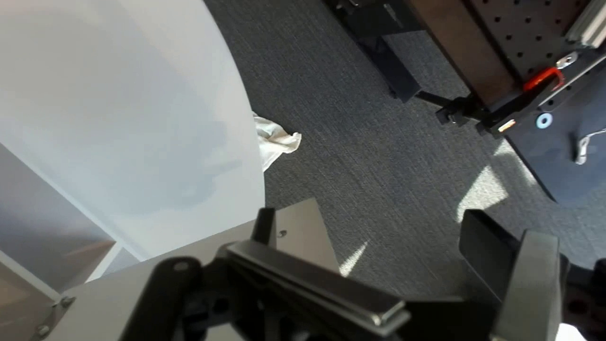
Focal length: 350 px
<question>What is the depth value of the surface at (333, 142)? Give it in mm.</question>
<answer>1244</answer>
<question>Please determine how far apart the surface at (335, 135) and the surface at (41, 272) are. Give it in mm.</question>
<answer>958</answer>
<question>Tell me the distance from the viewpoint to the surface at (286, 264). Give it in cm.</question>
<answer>9.8</answer>
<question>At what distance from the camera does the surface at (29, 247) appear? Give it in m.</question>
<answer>0.405</answer>
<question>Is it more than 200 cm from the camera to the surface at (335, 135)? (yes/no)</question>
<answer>No</answer>
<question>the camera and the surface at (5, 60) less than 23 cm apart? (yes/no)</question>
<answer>No</answer>
